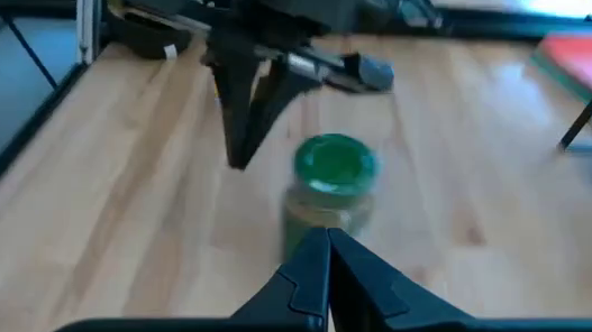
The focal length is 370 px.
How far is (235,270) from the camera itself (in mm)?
258

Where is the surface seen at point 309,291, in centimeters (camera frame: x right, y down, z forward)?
(0.2, 2.3, 6.6)

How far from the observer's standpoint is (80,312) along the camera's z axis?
23.1 cm

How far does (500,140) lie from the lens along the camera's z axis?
1.223 ft

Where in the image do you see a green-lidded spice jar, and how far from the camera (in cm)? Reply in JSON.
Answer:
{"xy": [333, 190], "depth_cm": 18.9}

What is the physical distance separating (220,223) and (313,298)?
23.1cm

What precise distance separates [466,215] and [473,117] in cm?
14.3

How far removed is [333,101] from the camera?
0.41 metres

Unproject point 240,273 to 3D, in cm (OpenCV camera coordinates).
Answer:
(-3.9, 7.6, 25.7)

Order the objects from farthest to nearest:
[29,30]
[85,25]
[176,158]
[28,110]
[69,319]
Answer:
[29,30], [85,25], [28,110], [176,158], [69,319]

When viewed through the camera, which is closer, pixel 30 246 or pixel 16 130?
pixel 30 246

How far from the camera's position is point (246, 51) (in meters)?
0.22

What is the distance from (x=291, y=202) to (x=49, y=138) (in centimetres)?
27.2

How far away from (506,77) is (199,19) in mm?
398

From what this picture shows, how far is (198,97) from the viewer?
1.317ft

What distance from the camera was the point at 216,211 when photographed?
29.4 cm

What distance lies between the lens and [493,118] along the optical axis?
1.307 feet

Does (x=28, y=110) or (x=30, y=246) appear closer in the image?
(x=30, y=246)
